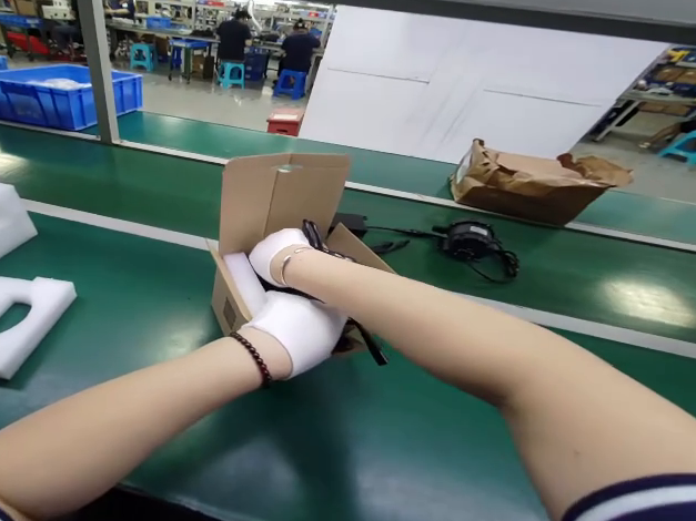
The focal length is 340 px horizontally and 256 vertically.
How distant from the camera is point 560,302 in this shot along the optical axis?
2.640ft

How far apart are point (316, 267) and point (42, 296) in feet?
1.241

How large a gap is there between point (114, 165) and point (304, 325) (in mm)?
992

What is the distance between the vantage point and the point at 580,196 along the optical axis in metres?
1.024

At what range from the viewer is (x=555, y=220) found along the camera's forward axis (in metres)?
1.070

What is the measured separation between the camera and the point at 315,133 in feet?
6.141

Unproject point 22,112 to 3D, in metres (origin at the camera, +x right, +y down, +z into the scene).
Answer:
(-0.995, -0.595, 0.754)

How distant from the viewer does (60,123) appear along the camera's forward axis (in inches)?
31.49

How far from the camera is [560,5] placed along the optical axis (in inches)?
13.78

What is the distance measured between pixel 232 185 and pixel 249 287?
0.519 ft

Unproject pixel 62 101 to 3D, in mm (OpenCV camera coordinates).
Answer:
(-822, -607, 741)

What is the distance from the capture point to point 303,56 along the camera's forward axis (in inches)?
158.57

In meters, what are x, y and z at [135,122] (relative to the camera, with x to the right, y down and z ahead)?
(-0.865, -0.753, 1.158)

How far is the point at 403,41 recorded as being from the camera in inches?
58.59

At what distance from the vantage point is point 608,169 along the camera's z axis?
109.9 centimetres
